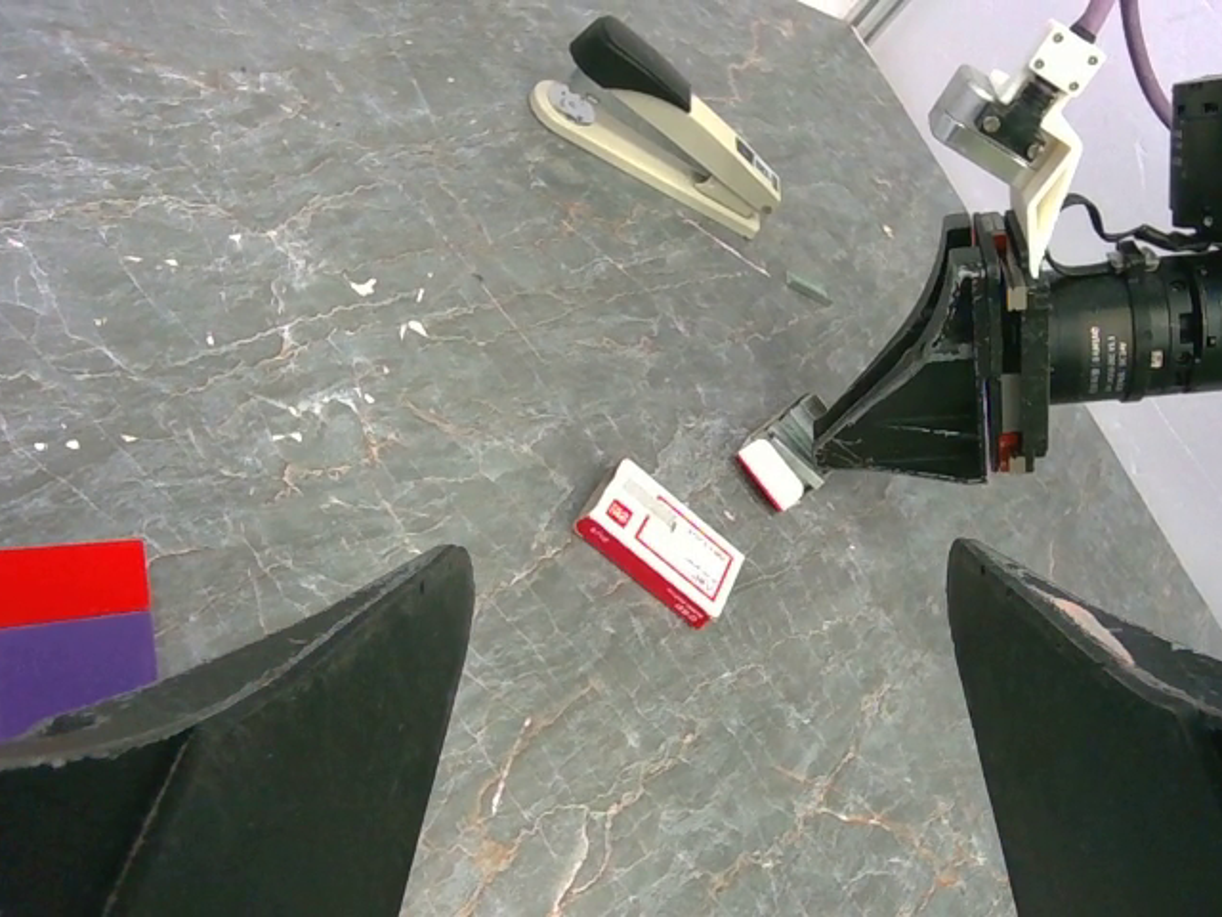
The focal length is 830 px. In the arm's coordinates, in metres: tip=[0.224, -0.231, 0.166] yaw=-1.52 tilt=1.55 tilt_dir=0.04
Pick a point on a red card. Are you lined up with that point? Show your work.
Red card: pixel (48, 583)
Going straight down, the gripper lands at: (413, 782)
Error right in the image ≈ -0.103 m
Error up in the image ≈ 0.018 m
Image right, in the arm's axes = (cos(yaw), sin(yaw)) = (cos(-1.52), sin(-1.52)) = (0.051, -0.999)
Image up, in the arm's axes = (-sin(yaw), cos(yaw)) = (0.999, 0.051)
Move = error right × image right + error up × image up = -0.103 × (0.051, -0.999) + 0.018 × (0.999, 0.051) = (0.013, 0.104) m
Goal = tip + move = (0.224, -0.231) + (0.013, 0.104) = (0.237, -0.127) m
Length of the move = √(0.013² + 0.104²) = 0.105 m
Lined up (within 0.02 m)? 0.105 ≥ 0.02, so no
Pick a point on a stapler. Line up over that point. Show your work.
Stapler: pixel (629, 113)
Going straight down, the gripper lands at: (413, 782)
Error right in the image ≈ 0.032 m
Error up in the image ≈ 0.377 m
Image right, in the arm's axes = (cos(yaw), sin(yaw)) = (cos(-1.52), sin(-1.52)) = (0.051, -0.999)
Image up, in the arm's axes = (-sin(yaw), cos(yaw)) = (0.999, 0.051)
Move = error right × image right + error up × image up = 0.032 × (0.051, -0.999) + 0.377 × (0.999, 0.051) = (0.378, -0.013) m
Goal = tip + move = (0.224, -0.231) + (0.378, -0.013) = (0.602, -0.244) m
Length of the move = √(0.378² + (-0.013)²) = 0.378 m
Lined up before the move (within 0.02 m)? 0.378 ≥ 0.02, so no
